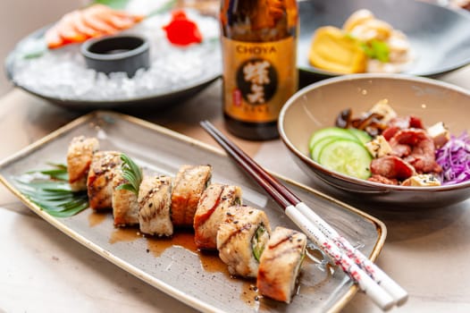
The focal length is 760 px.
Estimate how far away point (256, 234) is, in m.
0.59
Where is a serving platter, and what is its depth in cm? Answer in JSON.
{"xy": [119, 88], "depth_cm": 79.5}
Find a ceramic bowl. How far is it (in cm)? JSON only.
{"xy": [117, 54], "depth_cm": 83.4}
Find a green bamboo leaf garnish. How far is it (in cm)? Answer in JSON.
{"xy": [53, 191], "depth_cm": 67.8}
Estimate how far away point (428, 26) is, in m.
0.92
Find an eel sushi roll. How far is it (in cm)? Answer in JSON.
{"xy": [281, 264], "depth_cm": 55.9}
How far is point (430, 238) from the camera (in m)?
0.64
